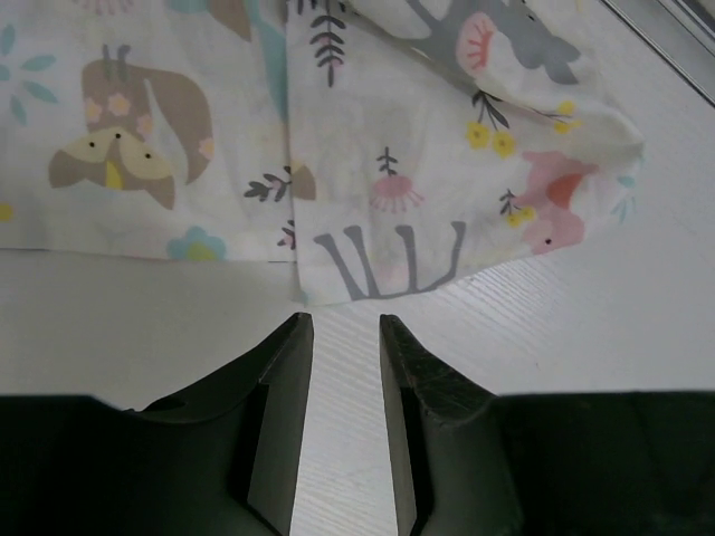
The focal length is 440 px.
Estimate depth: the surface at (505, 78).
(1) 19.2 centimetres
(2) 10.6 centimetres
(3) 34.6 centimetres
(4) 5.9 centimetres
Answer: (1) 19.2 centimetres
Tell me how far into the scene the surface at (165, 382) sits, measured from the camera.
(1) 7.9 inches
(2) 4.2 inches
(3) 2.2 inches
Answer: (1) 7.9 inches
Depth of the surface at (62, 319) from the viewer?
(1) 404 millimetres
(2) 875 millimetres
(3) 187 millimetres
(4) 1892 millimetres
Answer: (3) 187 millimetres
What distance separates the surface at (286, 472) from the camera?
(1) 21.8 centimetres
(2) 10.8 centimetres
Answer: (2) 10.8 centimetres
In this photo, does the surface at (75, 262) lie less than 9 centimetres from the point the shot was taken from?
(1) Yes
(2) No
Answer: (2) No
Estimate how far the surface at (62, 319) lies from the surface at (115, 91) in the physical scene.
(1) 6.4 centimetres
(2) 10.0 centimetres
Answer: (2) 10.0 centimetres
